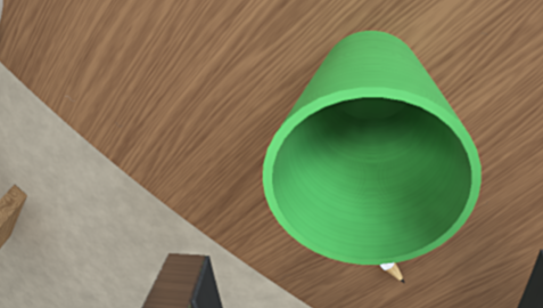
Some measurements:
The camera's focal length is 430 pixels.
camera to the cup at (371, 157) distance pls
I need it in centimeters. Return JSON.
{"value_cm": 19.5}

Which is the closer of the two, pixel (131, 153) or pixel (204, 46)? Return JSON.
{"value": "pixel (204, 46)"}

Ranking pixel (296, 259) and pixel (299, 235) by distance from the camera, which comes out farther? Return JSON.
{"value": "pixel (296, 259)"}

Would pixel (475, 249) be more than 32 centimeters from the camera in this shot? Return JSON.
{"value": false}

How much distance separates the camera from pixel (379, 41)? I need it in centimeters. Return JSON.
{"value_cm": 17.3}

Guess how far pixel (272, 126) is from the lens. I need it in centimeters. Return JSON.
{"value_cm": 23.6}

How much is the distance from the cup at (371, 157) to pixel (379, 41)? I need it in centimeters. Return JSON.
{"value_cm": 5.3}

